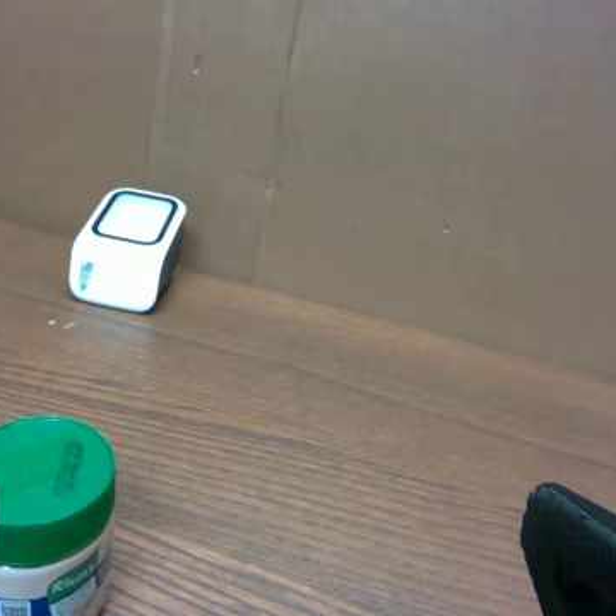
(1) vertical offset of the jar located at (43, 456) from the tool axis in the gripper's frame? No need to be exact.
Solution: 9 cm down
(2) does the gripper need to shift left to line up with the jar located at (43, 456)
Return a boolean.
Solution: true
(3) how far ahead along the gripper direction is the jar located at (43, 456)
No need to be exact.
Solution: 12 cm
